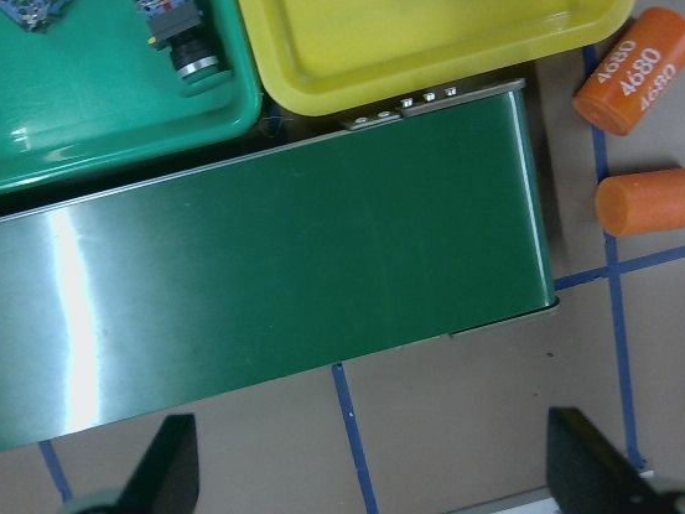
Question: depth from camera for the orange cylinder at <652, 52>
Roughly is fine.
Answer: approx. 389 mm

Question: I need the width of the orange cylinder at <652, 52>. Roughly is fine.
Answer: approx. 45 mm

